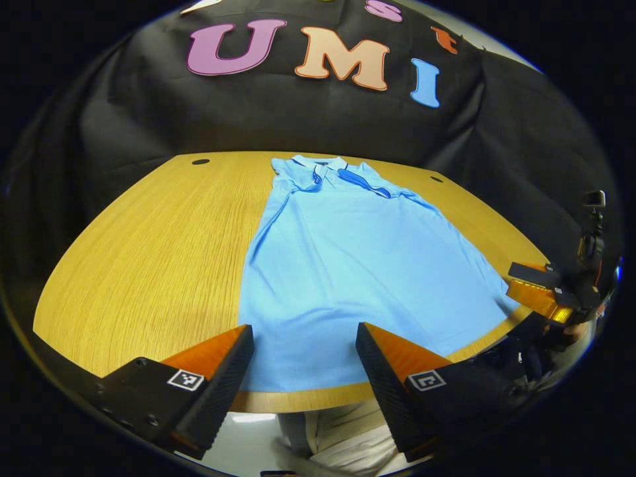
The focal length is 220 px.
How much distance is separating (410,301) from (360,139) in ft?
2.21

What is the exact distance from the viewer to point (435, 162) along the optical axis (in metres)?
0.77

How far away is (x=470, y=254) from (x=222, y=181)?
50.9cm

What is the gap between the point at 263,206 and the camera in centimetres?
33.6

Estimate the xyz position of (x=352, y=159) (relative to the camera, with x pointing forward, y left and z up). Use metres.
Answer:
(0.672, -0.121, 0.307)

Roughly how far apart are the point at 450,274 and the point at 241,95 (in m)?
0.73

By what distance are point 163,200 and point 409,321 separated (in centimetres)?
44.1

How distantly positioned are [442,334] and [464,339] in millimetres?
33

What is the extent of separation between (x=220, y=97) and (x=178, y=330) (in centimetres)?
70.2

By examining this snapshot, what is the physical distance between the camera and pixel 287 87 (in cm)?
50.1

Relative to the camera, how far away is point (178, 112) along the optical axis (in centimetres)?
45.0

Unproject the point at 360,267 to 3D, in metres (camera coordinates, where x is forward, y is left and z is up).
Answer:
(0.241, -0.049, -0.039)

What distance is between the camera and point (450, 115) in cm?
63.1

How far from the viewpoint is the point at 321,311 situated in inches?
7.32

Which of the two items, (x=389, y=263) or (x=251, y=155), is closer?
(x=389, y=263)

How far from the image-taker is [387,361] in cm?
9.3

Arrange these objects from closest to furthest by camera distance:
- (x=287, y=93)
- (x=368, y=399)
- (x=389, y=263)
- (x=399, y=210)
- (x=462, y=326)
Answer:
1. (x=368, y=399)
2. (x=462, y=326)
3. (x=389, y=263)
4. (x=399, y=210)
5. (x=287, y=93)

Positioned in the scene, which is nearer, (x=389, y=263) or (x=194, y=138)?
(x=389, y=263)

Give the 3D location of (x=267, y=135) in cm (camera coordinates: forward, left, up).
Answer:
(60.2, 15.7, 38.3)

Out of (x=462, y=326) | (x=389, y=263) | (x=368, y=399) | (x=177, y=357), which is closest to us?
(x=177, y=357)

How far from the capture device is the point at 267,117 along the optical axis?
1.833ft

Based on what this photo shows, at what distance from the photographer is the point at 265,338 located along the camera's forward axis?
0.510 feet

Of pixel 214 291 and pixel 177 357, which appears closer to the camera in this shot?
pixel 177 357
